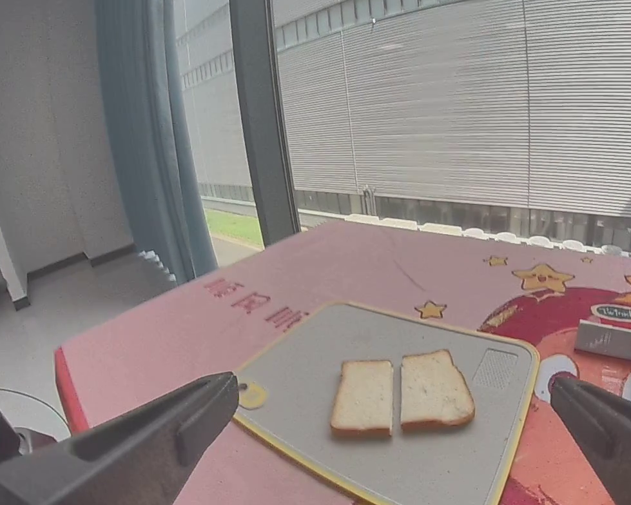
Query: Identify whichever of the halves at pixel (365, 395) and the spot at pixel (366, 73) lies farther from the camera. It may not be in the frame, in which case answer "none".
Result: the spot at pixel (366, 73)
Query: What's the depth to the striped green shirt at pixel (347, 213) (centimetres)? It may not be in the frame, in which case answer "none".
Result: none
